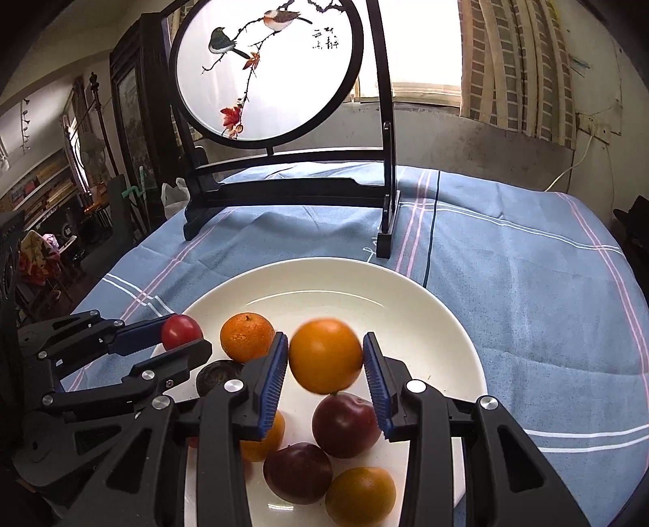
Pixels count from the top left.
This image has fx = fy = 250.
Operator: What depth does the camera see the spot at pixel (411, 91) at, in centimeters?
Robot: 69.1 centimeters
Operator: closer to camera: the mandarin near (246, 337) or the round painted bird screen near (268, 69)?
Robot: the mandarin
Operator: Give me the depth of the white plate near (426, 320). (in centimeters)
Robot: 17.8 centimeters
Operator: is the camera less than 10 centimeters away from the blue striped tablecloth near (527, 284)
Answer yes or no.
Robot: no
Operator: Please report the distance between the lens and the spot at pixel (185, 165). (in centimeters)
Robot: 36.0 centimeters
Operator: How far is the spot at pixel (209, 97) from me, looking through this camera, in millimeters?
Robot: 271 millimeters
